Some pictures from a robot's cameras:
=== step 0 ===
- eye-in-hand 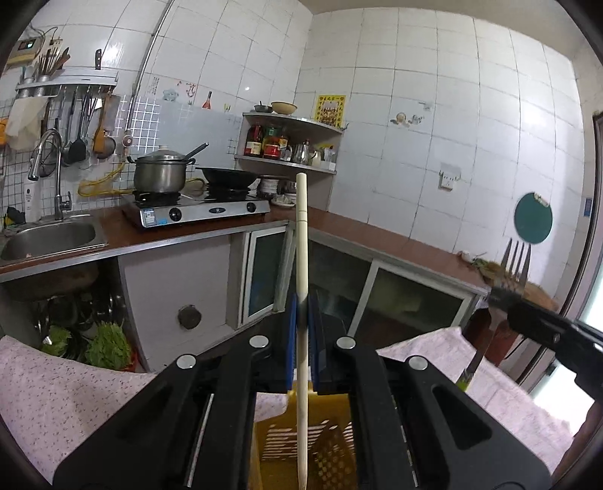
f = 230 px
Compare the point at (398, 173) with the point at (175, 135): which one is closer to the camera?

the point at (175, 135)

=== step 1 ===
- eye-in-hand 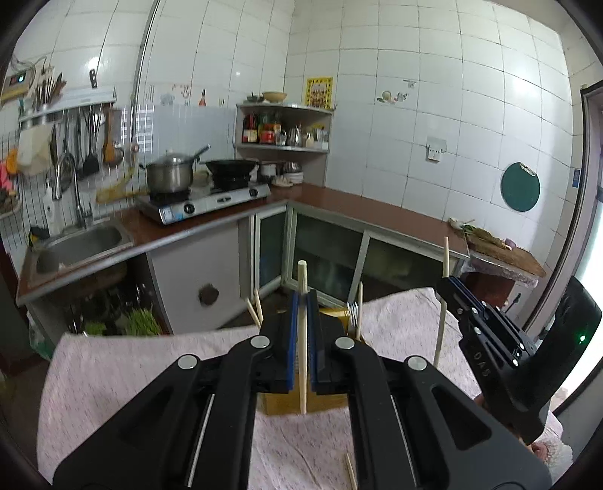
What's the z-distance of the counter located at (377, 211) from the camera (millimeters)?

roughly 1412 mm

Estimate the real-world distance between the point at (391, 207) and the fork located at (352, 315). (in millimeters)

roughly 1423 mm

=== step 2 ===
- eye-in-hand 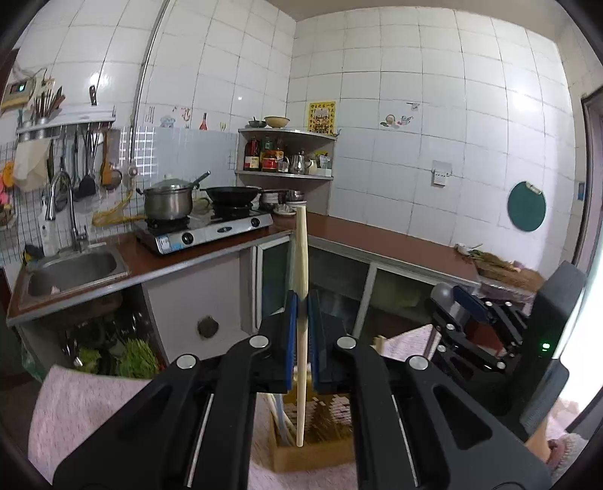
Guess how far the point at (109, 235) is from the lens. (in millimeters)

roughly 950 mm

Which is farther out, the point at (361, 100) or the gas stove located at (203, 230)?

the point at (361, 100)

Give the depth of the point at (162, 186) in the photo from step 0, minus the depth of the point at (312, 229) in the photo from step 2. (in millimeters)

-641 mm

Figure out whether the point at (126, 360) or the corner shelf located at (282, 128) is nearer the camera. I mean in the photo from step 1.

the point at (126, 360)

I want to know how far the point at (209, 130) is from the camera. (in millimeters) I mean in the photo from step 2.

roughly 1350 mm

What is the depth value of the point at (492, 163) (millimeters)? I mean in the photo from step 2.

roughly 1097 mm

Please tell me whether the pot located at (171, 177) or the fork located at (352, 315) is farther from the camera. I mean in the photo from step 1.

the pot

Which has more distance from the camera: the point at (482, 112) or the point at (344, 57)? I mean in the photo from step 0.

the point at (344, 57)

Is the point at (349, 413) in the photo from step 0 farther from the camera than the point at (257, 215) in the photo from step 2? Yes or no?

no

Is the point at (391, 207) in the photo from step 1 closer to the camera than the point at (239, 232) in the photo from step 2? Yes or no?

no

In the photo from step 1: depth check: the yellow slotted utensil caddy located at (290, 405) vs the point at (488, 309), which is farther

the yellow slotted utensil caddy located at (290, 405)

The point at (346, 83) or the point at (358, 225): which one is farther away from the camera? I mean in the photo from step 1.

the point at (346, 83)

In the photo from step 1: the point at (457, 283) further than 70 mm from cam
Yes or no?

yes

